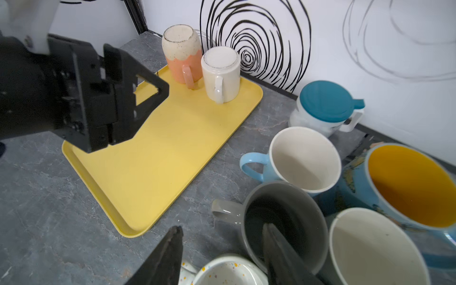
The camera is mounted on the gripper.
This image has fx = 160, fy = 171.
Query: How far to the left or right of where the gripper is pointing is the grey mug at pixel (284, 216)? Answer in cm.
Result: right 9 centimeters
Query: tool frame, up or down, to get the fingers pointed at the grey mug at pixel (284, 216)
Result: down
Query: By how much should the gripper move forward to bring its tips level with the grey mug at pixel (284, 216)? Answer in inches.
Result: about 4 inches
